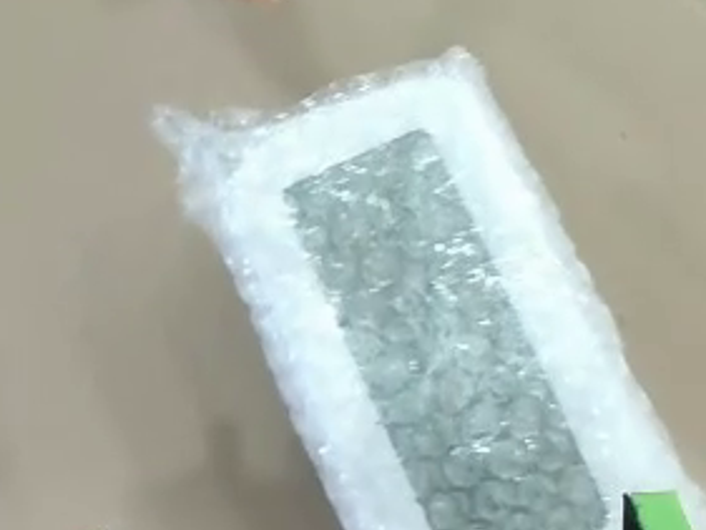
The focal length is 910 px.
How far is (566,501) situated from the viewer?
0.679ft

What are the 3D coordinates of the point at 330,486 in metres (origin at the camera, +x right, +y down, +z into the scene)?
(-0.005, 0.053, 0.213)

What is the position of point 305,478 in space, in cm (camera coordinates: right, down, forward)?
(-1.4, 6.3, 26.5)

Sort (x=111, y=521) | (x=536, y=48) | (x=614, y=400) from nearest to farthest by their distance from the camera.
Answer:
(x=614, y=400) → (x=111, y=521) → (x=536, y=48)

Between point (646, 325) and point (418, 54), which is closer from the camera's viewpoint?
point (646, 325)

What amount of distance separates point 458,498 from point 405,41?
15.3 centimetres

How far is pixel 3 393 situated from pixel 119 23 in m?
0.129

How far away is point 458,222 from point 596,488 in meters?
0.072

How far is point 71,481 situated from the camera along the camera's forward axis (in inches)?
10.54

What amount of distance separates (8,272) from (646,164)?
0.682ft

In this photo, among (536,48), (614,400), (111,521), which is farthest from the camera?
(536,48)

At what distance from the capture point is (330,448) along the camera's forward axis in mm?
212

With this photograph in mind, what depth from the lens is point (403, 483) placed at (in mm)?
209

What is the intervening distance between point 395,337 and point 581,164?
0.334 ft

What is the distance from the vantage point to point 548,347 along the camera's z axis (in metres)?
0.214

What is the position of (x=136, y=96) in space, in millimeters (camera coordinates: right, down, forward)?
(-71, -56, 293)

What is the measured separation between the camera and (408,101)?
0.226m

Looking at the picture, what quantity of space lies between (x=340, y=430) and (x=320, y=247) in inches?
1.74

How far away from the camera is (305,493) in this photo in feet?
0.865

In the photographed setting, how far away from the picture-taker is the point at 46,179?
0.288m

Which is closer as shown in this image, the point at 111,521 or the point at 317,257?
the point at 317,257

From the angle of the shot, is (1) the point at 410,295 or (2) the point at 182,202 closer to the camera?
(1) the point at 410,295

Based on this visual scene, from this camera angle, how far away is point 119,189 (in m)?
0.286
